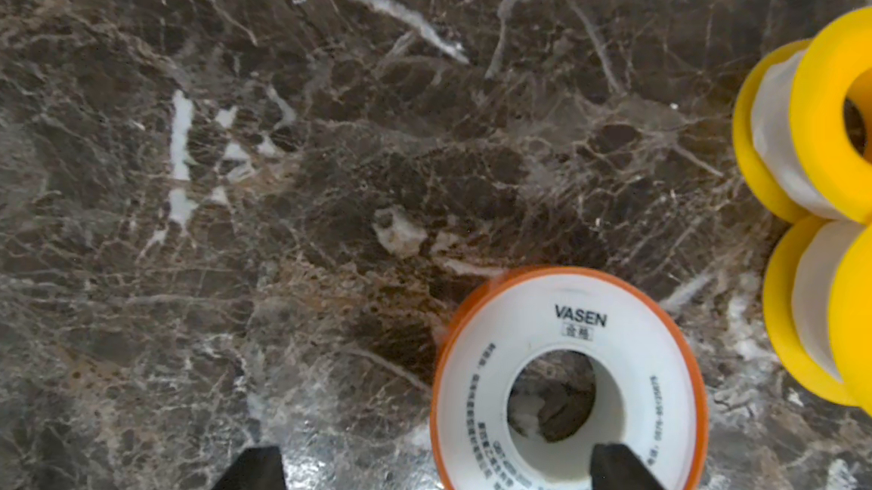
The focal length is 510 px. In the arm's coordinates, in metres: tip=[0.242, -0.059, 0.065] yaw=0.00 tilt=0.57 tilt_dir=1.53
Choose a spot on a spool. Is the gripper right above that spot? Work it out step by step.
Spool: pixel (517, 482)
Where the gripper would land: (430, 403)
Offset right in the image ≈ 0.022 m
Offset up in the image ≈ -0.019 m
Image right, in the arm's axes = (cos(yaw), sin(yaw)) = (cos(0.00), sin(0.00)) = (1.000, 0.000)
Image up, in the arm's axes = (-sin(yaw), cos(yaw)) = (0.000, 1.000)
Move = offset right · image right + offset up · image up = 0.022 · (1.000, 0.000) + (-0.019) · (0.000, 1.000) = (0.022, -0.019) m
New position = tip + move = (0.242, -0.059) + (0.022, -0.019) = (0.264, -0.078) m
Distance to move = √(0.022² + (-0.019)²) = 0.029 m
Lined up (within 0.02 m)? 0.029 ≥ 0.02, so no
